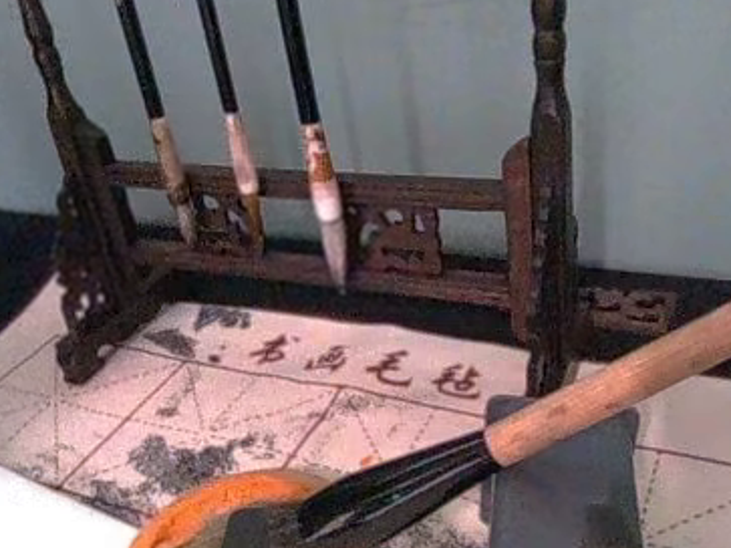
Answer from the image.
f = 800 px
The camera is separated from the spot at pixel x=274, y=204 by 0.541 m.
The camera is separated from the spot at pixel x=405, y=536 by 0.305 m.
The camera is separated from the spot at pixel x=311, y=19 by 0.465 m.
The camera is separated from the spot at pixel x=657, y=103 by 0.400 m.
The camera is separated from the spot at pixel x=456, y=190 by 0.329 m.
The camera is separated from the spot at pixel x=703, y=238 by 0.426 m.
